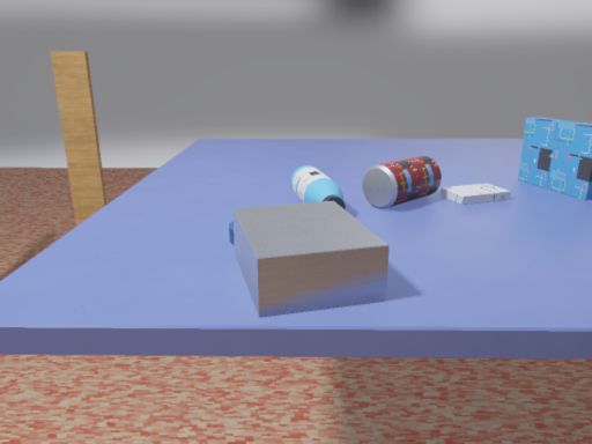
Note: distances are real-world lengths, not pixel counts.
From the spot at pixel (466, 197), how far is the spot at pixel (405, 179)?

11.2 cm

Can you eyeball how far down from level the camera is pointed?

18 degrees

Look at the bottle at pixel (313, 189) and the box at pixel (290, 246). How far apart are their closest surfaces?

6.4 cm

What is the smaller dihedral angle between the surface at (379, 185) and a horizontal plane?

90 degrees

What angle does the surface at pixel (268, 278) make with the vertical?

0 degrees

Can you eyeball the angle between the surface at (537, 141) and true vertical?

0 degrees

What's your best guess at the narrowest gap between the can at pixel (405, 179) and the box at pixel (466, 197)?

1.4 cm

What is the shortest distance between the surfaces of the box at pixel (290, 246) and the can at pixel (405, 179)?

16.1 cm

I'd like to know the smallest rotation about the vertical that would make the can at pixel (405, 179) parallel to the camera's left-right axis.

42 degrees

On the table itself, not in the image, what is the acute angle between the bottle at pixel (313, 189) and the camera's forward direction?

13 degrees

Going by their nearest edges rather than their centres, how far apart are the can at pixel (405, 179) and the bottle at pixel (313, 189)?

4.6 cm

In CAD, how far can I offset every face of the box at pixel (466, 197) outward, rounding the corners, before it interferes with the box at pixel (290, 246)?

27.3 cm

